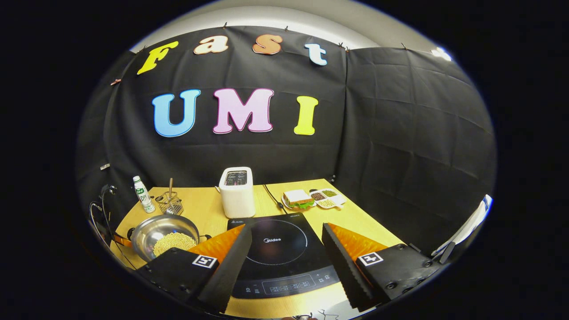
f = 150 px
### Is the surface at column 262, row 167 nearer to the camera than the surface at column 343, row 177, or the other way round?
The surface at column 262, row 167.

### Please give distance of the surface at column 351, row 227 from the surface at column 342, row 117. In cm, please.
Approx. 92.2 centimetres.

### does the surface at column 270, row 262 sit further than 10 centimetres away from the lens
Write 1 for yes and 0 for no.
1

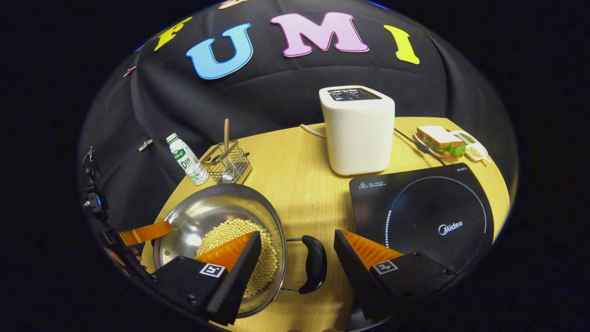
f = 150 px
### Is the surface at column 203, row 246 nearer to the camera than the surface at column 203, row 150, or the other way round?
The surface at column 203, row 246.

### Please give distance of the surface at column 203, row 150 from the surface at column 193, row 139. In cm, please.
Approx. 8.8 centimetres.

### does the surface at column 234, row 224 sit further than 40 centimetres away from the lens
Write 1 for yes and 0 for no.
0

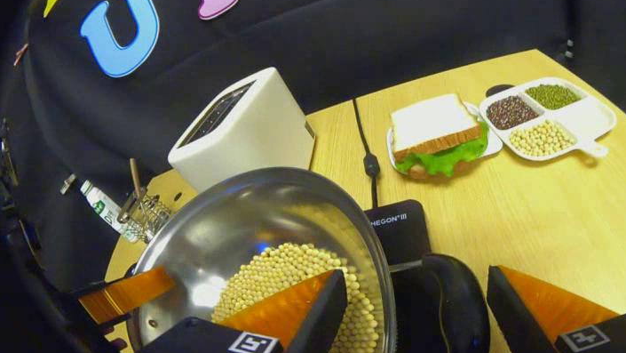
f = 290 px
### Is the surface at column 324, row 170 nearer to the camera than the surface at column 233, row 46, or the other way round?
The surface at column 324, row 170.

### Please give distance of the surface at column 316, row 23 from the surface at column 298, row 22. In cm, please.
Approx. 4.2 centimetres.

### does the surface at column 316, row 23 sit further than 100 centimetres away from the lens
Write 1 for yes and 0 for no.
0

